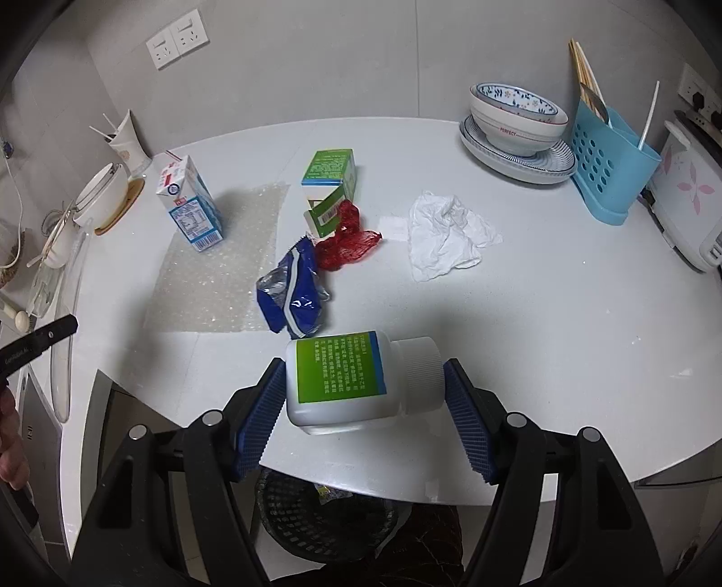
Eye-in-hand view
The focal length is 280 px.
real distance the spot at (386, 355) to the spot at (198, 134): 71.3 cm
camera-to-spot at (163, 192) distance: 22.5 cm
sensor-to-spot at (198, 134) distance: 50.6 cm
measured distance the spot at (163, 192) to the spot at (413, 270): 28.2 cm
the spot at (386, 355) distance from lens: 11.0 cm
